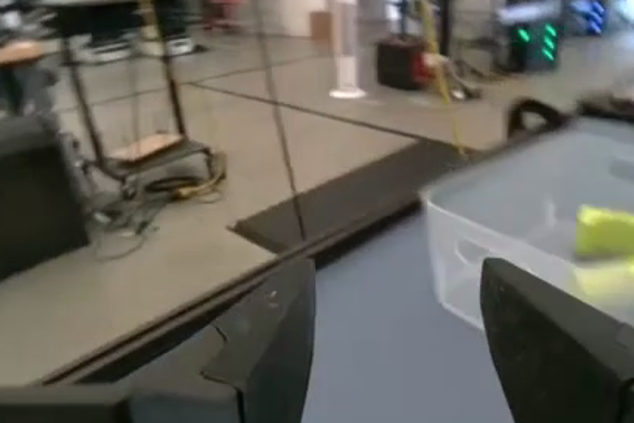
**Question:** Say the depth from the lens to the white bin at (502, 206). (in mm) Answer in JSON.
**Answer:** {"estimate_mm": 411}

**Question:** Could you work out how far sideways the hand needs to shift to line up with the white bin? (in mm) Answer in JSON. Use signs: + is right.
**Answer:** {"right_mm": 108}

